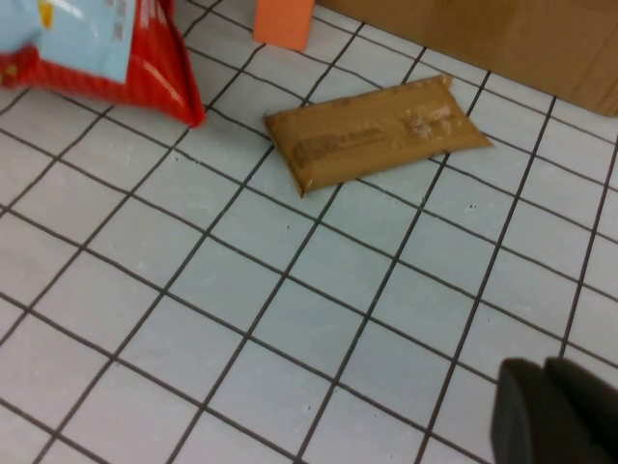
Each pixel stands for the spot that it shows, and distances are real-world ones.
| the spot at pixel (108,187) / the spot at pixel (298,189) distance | 10.3 cm |
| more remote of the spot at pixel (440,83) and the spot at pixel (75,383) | the spot at pixel (440,83) |
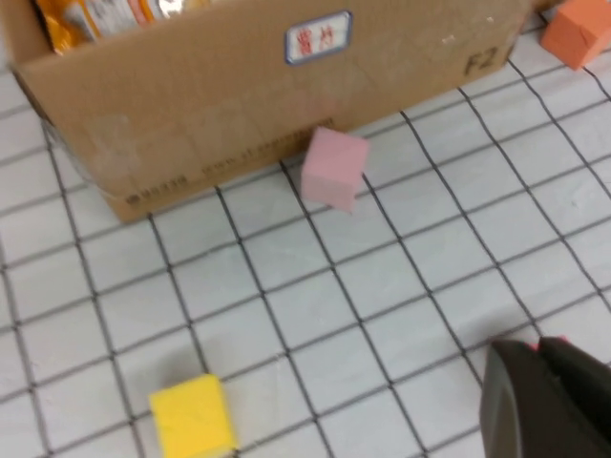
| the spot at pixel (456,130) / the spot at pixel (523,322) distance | 14.8 cm |
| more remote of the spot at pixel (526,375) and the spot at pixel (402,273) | the spot at pixel (402,273) |
